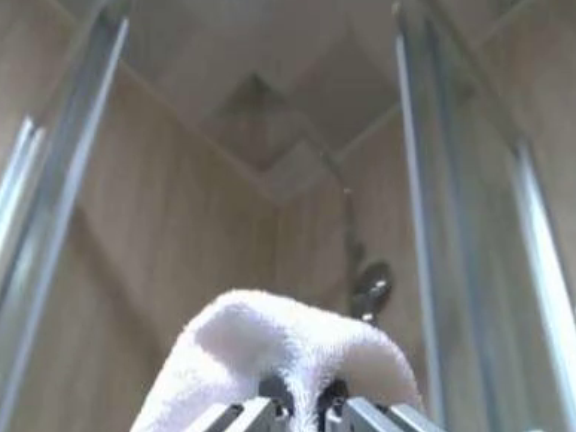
Q1. Camera-wise, the towel seen at (273,344) or pixel (515,17), which is closer? Use a full sentence.
A1. Between the towel seen at (273,344) and pixel (515,17), the lens is nearest to the towel seen at (273,344).

Q2. Can you estimate how far pixel (58,142) is from the towel seen at (273,344), in feet? Use a full sentence.
A2. The segment joining the towel seen at (273,344) and pixel (58,142) has a length of 2.1 ft.

Q3. Checking: how far is pixel (70,265) from pixel (515,17), in feet? Tell me briefly.
A3. distance from pixel (70,265) to pixel (515,17) is roughly 4.1 ft

